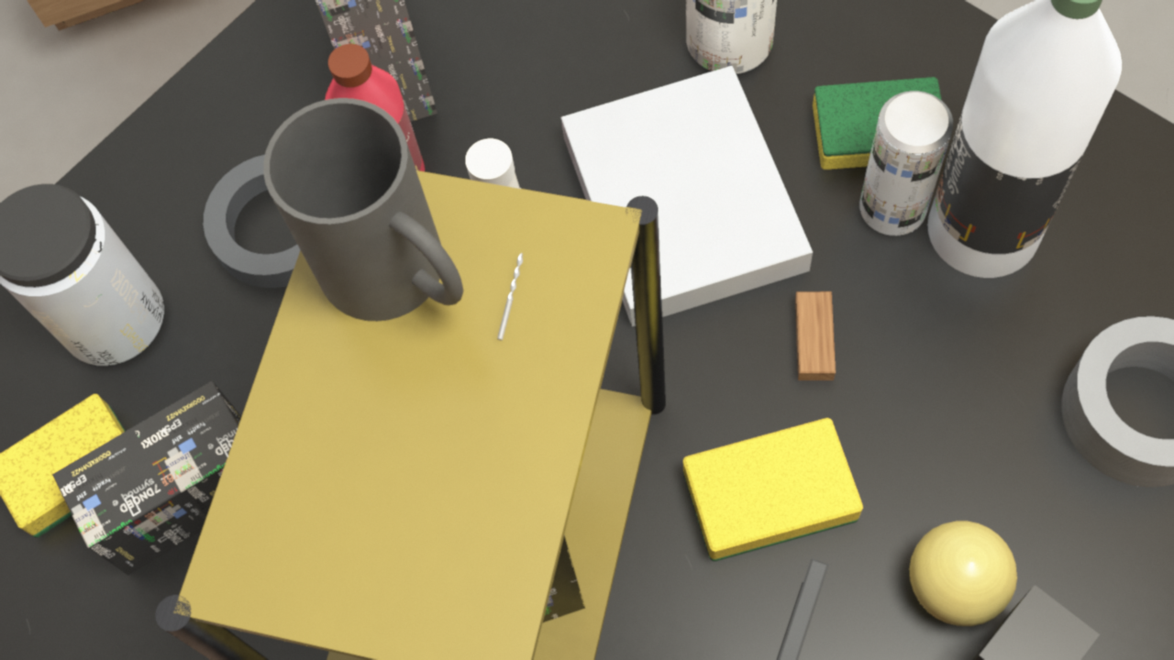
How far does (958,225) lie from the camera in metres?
1.071

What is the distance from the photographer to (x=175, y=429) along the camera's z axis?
3.363 ft

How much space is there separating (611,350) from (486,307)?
0.329 m

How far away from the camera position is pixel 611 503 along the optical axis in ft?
3.460

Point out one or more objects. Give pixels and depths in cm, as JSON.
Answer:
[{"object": "box", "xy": [693, 186], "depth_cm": 113.1}]

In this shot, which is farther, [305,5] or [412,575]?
[305,5]

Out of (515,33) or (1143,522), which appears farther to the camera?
(515,33)

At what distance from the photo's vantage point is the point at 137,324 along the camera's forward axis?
1.107m

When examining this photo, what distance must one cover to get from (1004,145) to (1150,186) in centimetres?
25.6

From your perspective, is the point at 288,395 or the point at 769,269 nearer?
the point at 288,395

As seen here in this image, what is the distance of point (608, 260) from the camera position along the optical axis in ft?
2.634

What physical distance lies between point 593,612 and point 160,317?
0.423 m

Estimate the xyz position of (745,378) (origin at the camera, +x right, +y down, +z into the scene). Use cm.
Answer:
(12.2, 3.7, 109.8)

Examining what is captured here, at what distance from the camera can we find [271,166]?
2.333 feet

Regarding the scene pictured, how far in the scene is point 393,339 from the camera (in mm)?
791

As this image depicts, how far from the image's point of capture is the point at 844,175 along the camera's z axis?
1165 millimetres

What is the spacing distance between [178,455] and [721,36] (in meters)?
0.538

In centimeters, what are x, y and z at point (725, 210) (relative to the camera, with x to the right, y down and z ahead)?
(10.8, -9.4, 112.0)
